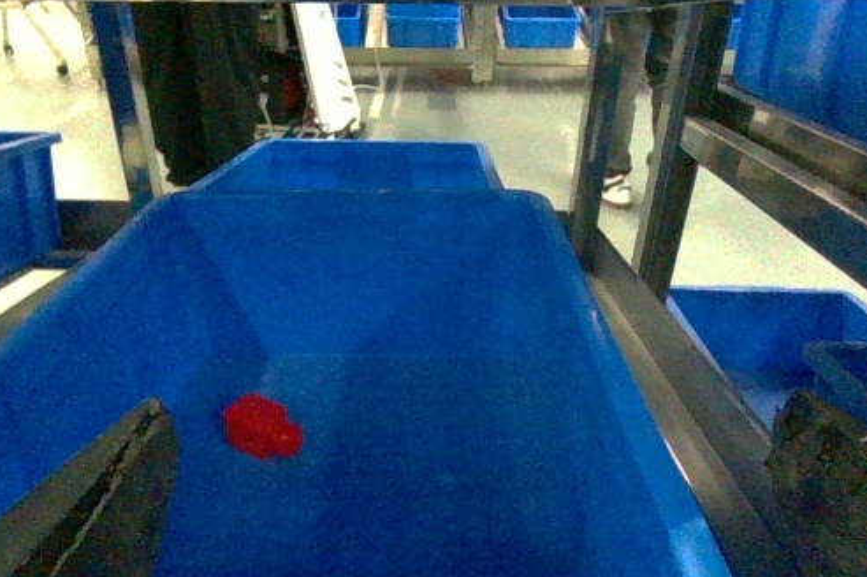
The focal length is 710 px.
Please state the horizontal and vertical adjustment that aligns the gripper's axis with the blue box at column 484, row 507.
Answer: Right: 38 millimetres, then down: 323 millimetres.
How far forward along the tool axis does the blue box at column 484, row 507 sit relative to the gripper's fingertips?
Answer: About 269 millimetres.
